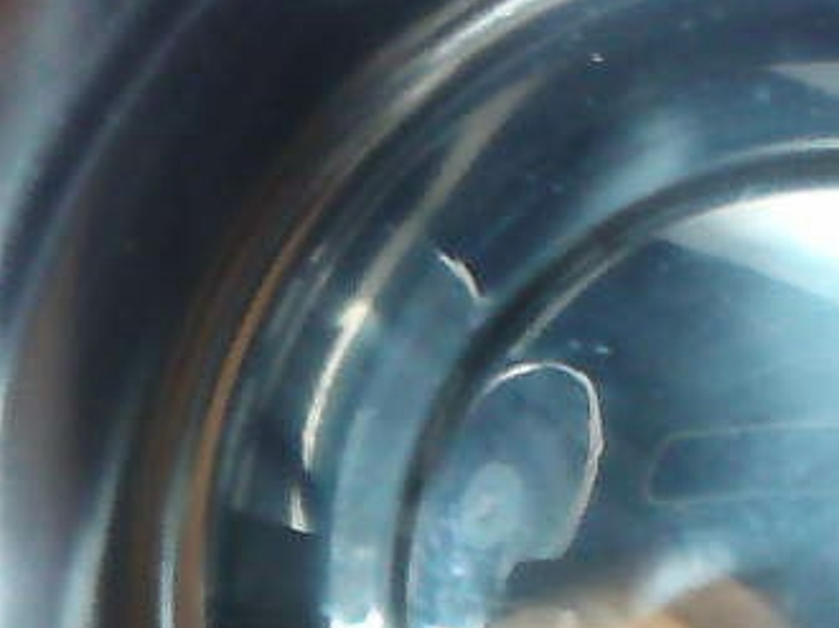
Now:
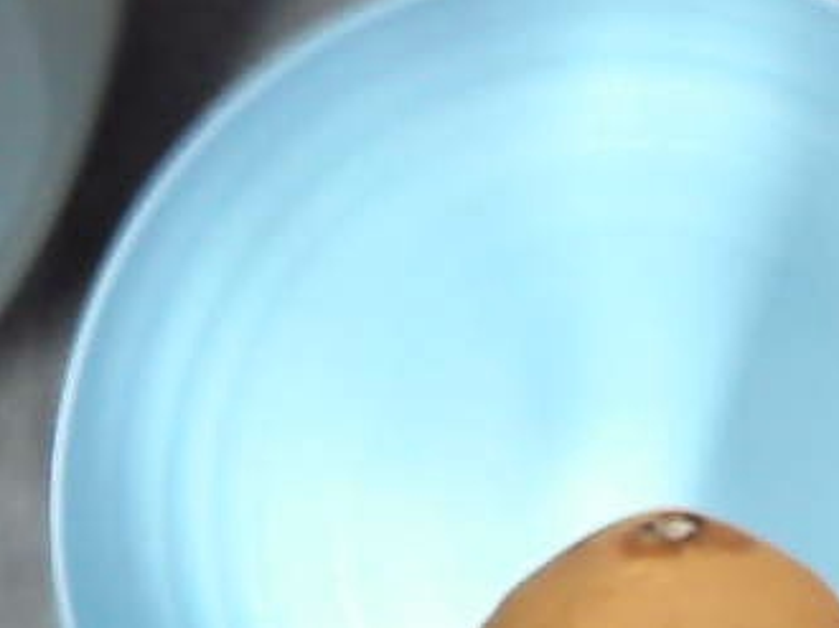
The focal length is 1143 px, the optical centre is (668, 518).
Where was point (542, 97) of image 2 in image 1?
out of view
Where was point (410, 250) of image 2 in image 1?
out of view
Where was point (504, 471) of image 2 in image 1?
out of view
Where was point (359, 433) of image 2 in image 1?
out of view
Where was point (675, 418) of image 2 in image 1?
out of view
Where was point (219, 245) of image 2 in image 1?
out of view
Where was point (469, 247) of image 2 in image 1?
out of view
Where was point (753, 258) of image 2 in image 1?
out of view
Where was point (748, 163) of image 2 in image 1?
out of view
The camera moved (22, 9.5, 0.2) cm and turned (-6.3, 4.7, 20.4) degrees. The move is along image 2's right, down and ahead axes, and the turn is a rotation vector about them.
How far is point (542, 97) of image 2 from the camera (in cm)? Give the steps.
Match in image 1: out of view, so can't triangulate
Depth ~ 20.2 cm
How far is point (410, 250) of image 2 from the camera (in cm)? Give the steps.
Match in image 1: out of view, so can't triangulate
Depth ~ 21.1 cm
